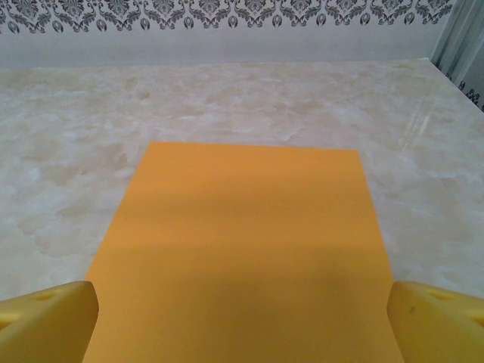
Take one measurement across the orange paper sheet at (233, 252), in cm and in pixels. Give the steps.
Actual size ≈ 19.5 cm
Edge pixels: (97, 252), (385, 252)
Size in pixels = 385 - 97 = 288 px
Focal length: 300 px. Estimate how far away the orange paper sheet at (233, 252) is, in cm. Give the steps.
Distance from the camera = focal length × actual size / size in pixels = 300 × 19.5 / 288 = 20.3 cm
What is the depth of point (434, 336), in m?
0.074
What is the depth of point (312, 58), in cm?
43.6
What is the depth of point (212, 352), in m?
0.158
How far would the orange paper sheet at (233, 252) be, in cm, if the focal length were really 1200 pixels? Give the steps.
Distance from the camera = focal length × actual size / size in pixels = 1200 × 19.5 / 288 = 81.2 cm
